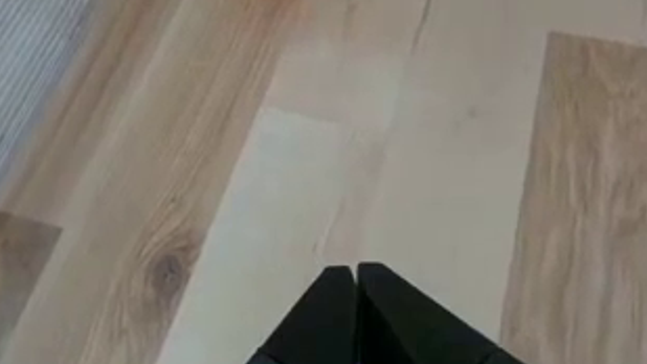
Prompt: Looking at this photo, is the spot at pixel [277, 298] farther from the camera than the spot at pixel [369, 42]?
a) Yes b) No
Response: b

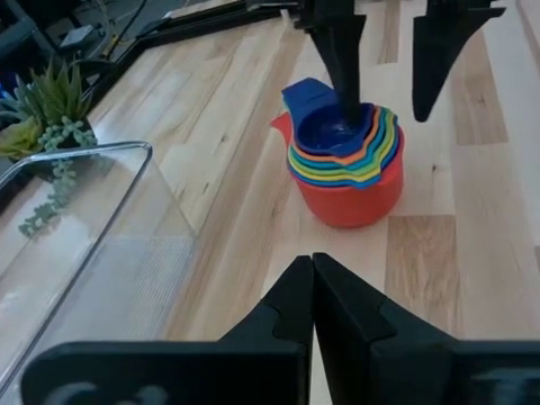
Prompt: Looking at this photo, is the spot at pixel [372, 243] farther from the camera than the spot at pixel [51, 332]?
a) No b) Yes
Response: a

